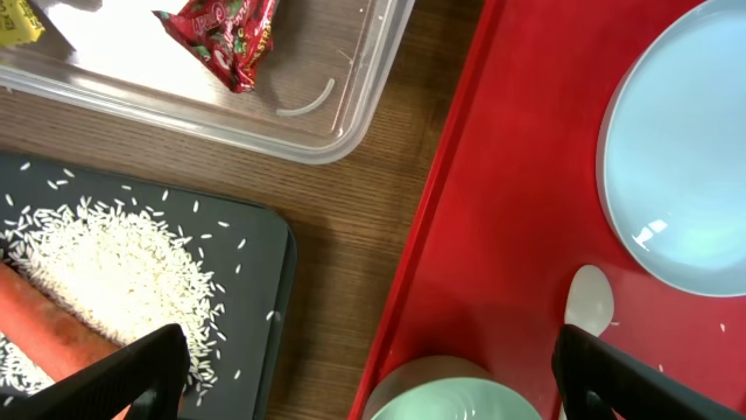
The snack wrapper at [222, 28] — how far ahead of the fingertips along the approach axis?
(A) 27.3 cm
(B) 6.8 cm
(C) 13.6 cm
C
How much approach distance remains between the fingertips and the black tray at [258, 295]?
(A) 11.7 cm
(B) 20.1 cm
A
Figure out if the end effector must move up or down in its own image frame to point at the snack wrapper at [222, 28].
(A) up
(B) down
A
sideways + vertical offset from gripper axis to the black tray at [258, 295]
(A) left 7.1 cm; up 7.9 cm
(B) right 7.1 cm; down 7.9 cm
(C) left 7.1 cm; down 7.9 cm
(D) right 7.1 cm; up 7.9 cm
C
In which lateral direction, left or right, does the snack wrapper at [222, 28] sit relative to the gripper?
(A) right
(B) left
B
